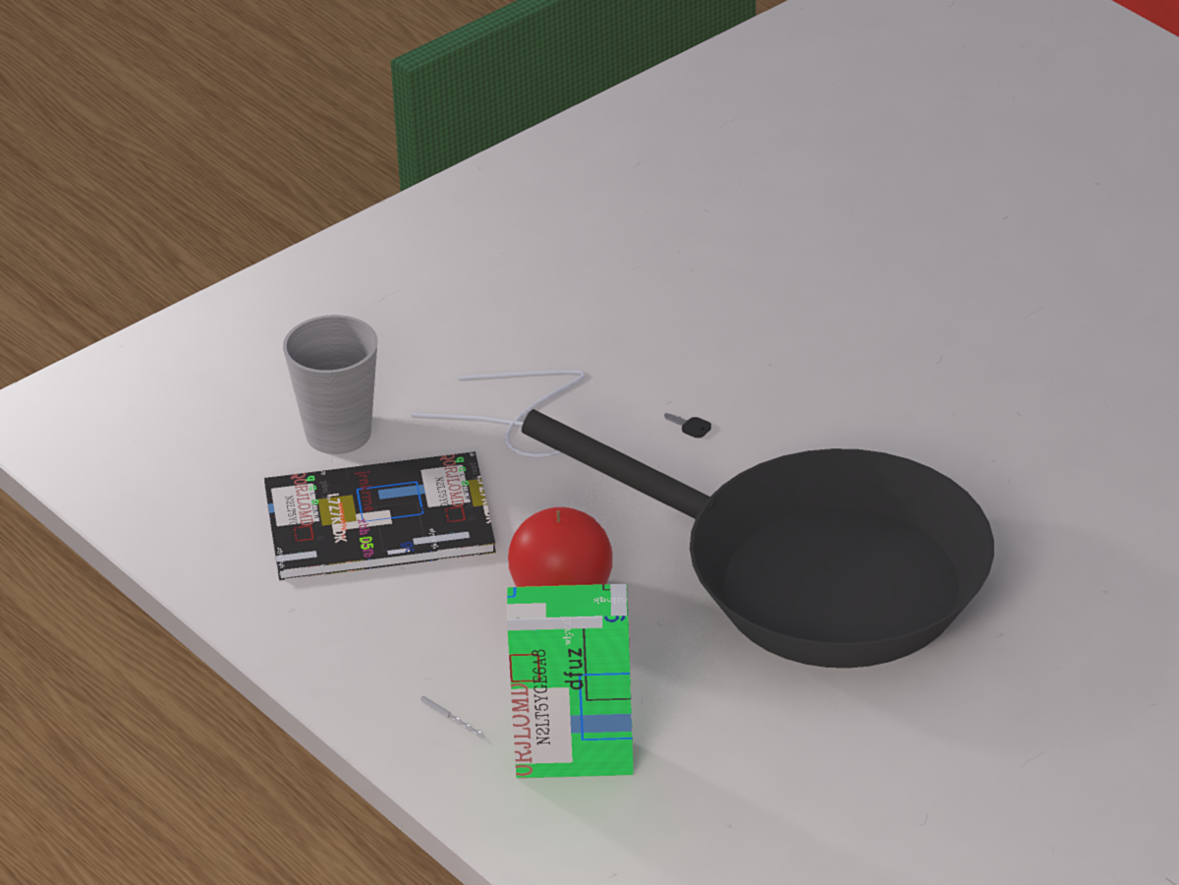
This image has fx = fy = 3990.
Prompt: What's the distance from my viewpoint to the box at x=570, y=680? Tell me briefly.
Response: Estimated at 295 cm.

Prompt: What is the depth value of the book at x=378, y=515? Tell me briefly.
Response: I'd estimate 324 cm.

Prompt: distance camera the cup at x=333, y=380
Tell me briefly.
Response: 326 cm or so.

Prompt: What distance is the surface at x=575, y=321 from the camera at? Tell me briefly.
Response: The depth is 346 cm.

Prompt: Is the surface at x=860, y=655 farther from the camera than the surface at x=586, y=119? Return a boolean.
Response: false

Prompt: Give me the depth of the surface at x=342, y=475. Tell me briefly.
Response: It's roughly 328 cm from the lens.

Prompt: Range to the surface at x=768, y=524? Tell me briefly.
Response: The depth is 323 cm.

